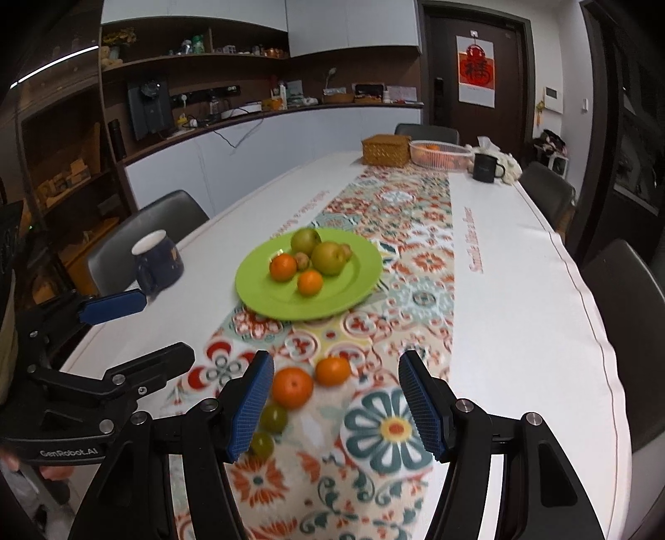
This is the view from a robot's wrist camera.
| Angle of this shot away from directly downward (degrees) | 53 |
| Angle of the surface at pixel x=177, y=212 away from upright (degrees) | 33 |
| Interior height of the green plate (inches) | 0.6 |
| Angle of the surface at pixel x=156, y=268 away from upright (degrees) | 3 |
